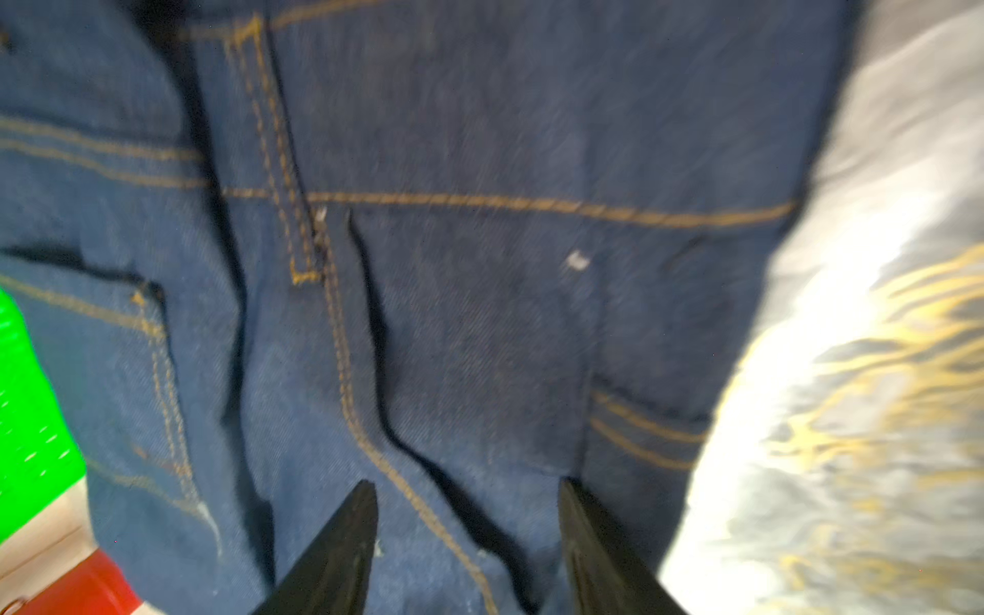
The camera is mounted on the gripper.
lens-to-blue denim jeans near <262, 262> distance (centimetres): 10.3
